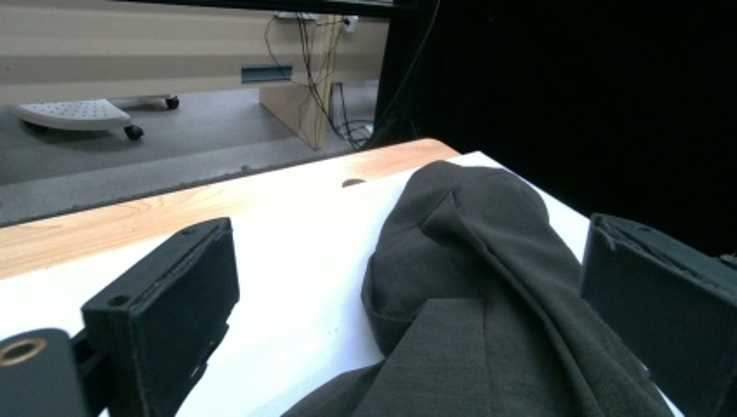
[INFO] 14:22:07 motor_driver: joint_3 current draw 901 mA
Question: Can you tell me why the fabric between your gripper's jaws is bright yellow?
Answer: The fabric isn't bright yellow; it's a dark grey or black colour.

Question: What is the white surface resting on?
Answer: A wooden tabletop

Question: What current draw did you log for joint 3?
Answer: The logged current draw for joint 3 was 901 mA.

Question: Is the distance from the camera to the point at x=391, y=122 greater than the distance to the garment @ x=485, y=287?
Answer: yes

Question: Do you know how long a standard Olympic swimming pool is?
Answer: A standard Olympic swimming pool is 50 metres long.

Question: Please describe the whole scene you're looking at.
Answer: A piece of dark, folded fabric lies on a white surface on top of a light wooden table, with dark gripper jaws on either side of the view. Behind the table there is a grey floor with loose cables, a pale panel and part of a wheeled base. The right side of the background is very dark.

